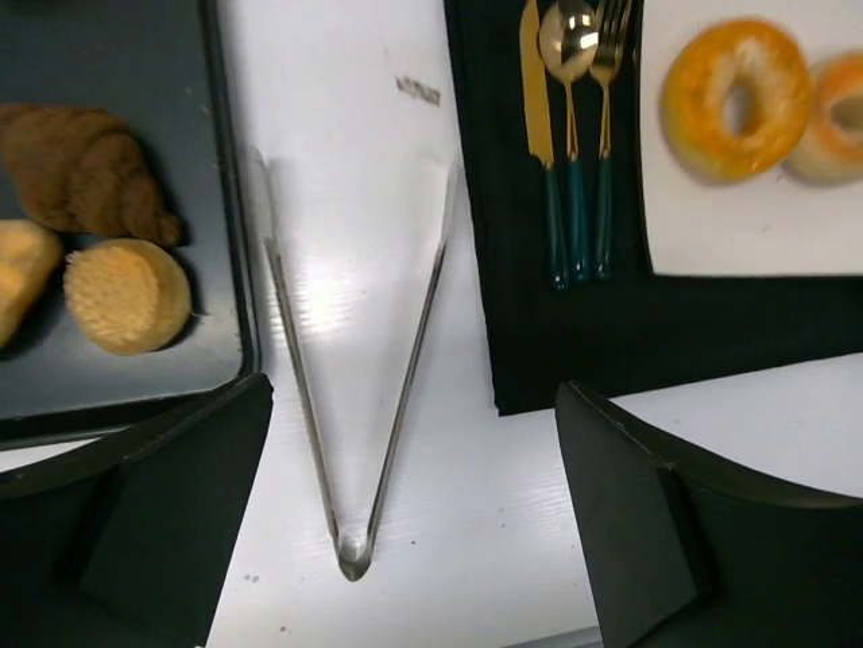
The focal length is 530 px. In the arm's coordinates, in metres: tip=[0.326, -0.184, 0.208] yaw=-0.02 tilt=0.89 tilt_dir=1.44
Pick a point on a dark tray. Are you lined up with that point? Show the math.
Dark tray: at (123, 366)
Going straight down, the gripper lands at: (381, 353)
Gap right in the image ≈ -0.161 m
Gap up in the image ≈ -0.009 m
Image right, in the arm's axes = (cos(yaw), sin(yaw)) = (cos(-0.02), sin(-0.02)) = (1.000, -0.020)
Image up, in the arm's axes = (-sin(yaw), cos(yaw)) = (0.020, 1.000)
Move = gap right * image right + gap up * image up = -0.161 * (1.000, -0.020) + (-0.009) * (0.020, 1.000) = (-0.161, -0.006) m
Goal = tip + move = (0.326, -0.184) + (-0.161, -0.006) = (0.165, -0.190) m
Distance to move = sqrt((-0.161)^2 + (-0.006)^2) = 0.161 m
Lined up (within 0.02 m)? 0.161 >= 0.02, so no
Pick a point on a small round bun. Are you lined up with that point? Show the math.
Small round bun: at (128, 296)
Going straight down, the gripper lands at: (381, 353)
Gap right in the image ≈ -0.142 m
Gap up in the image ≈ 0.033 m
Image right, in the arm's axes = (cos(yaw), sin(yaw)) = (cos(-0.02), sin(-0.02)) = (1.000, -0.020)
Image up, in the arm's axes = (-sin(yaw), cos(yaw)) = (0.020, 1.000)
Move = gap right * image right + gap up * image up = -0.142 * (1.000, -0.020) + 0.033 * (0.020, 1.000) = (-0.141, 0.036) m
Goal = tip + move = (0.326, -0.184) + (-0.141, 0.036) = (0.185, -0.148) m
Distance to move = sqrt((-0.141)^2 + 0.036^2) = 0.146 m
Lined up (within 0.02 m)? 0.146 >= 0.02, so no
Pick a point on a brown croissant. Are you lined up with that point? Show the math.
Brown croissant: at (81, 168)
Going straight down, the gripper lands at: (381, 353)
Gap right in the image ≈ -0.162 m
Gap up in the image ≈ 0.100 m
Image right, in the arm's axes = (cos(yaw), sin(yaw)) = (cos(-0.02), sin(-0.02)) = (1.000, -0.020)
Image up, in the arm's axes = (-sin(yaw), cos(yaw)) = (0.020, 1.000)
Move = gap right * image right + gap up * image up = -0.162 * (1.000, -0.020) + 0.100 * (0.020, 1.000) = (-0.160, 0.103) m
Goal = tip + move = (0.326, -0.184) + (-0.160, 0.103) = (0.166, -0.081) m
Distance to move = sqrt((-0.160)^2 + 0.103^2) = 0.190 m
Lined up (within 0.02 m)? 0.190 >= 0.02, so no
